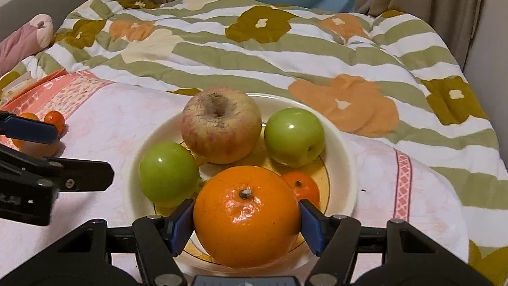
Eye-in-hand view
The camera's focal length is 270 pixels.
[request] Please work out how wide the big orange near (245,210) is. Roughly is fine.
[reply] 2 inches
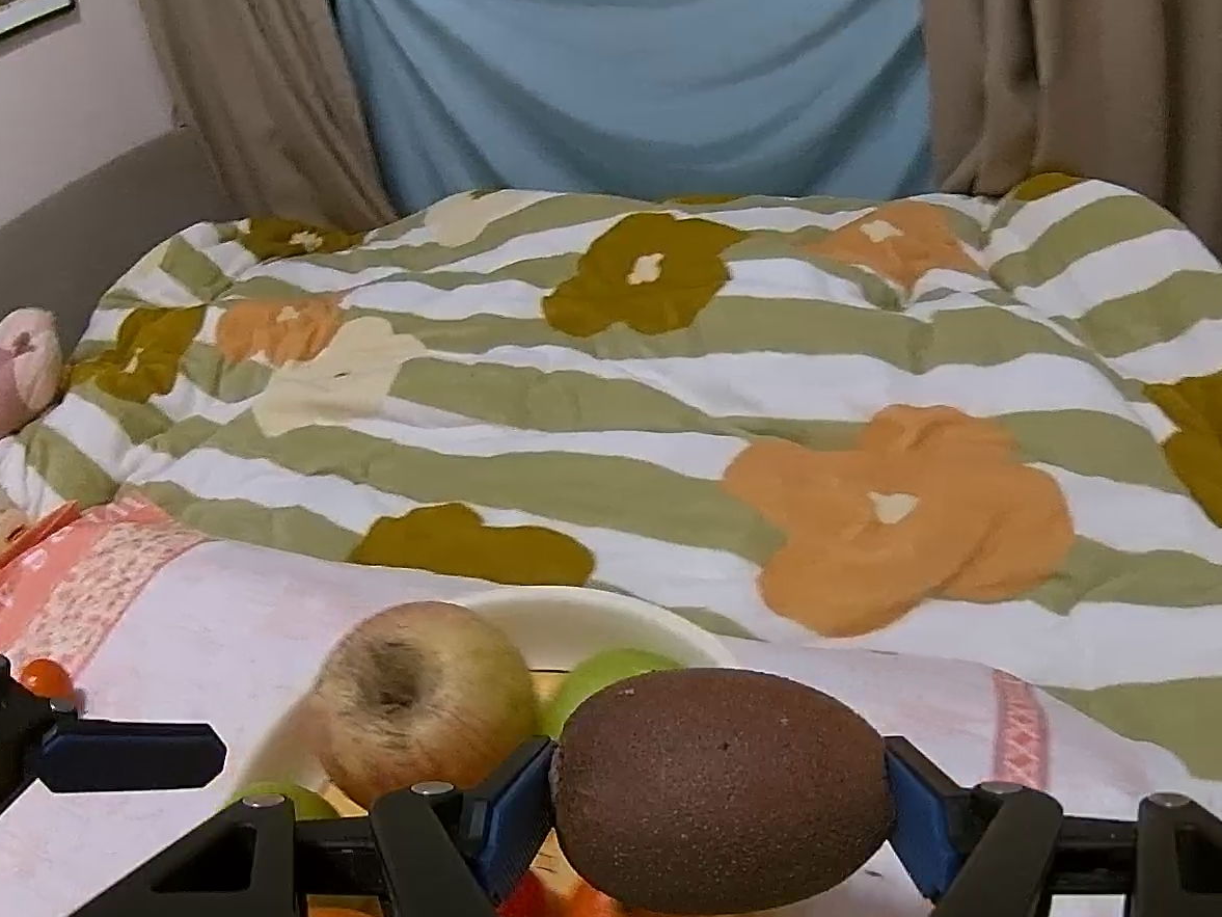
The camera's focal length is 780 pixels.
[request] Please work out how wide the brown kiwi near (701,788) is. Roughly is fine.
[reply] 2 inches
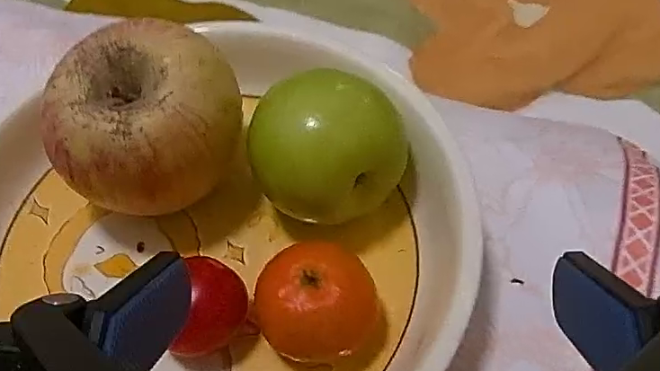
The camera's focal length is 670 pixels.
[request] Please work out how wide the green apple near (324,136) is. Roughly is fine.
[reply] 2 inches
